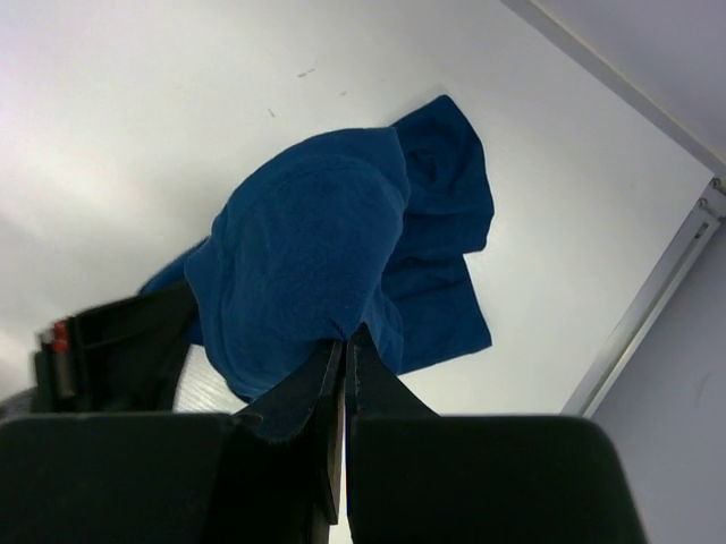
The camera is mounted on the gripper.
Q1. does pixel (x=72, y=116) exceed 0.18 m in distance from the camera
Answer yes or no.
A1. yes

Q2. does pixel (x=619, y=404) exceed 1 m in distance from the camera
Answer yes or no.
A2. no

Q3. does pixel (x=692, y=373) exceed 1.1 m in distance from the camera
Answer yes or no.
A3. no

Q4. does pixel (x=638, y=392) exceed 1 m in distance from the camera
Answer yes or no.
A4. no

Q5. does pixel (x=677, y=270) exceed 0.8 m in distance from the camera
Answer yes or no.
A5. no

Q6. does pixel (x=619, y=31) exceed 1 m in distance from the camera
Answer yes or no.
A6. no

